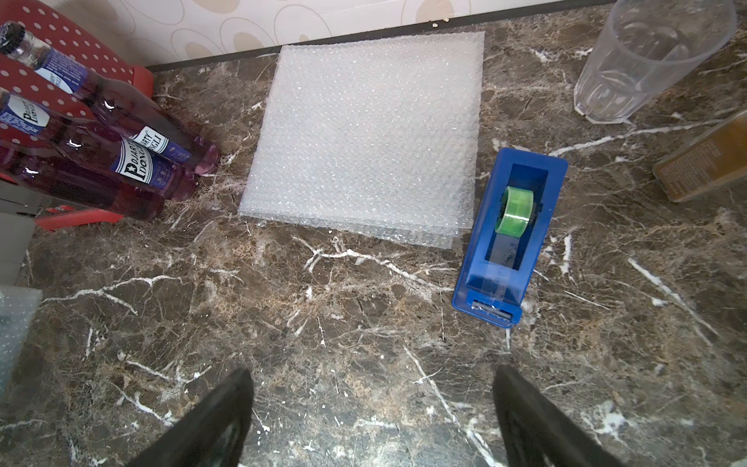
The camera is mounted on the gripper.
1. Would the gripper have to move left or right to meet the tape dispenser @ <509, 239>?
right
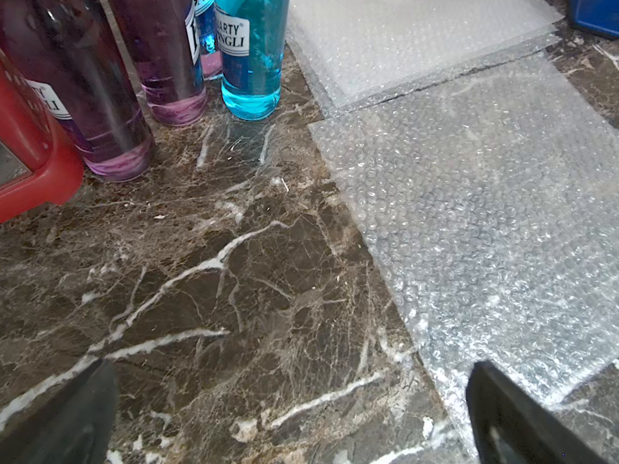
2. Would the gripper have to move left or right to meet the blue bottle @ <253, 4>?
left
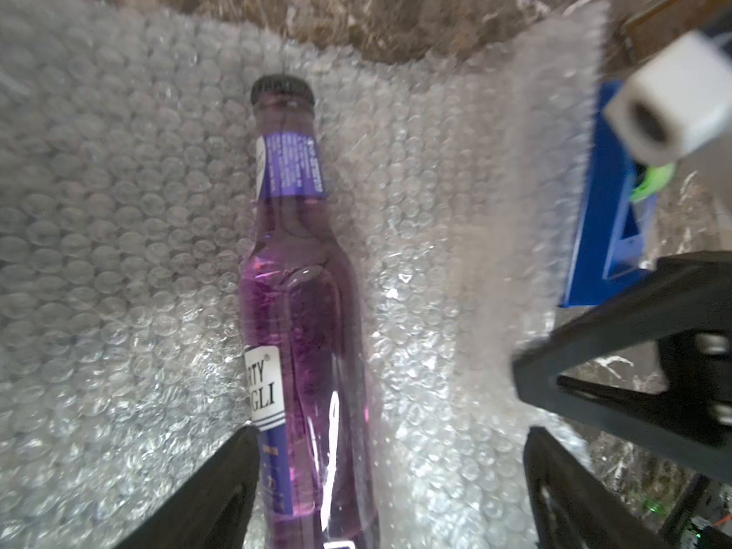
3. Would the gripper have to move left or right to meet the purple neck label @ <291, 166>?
left
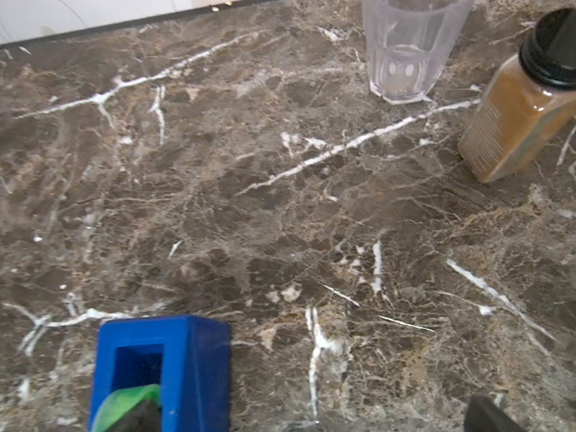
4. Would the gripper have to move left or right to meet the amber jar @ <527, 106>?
right
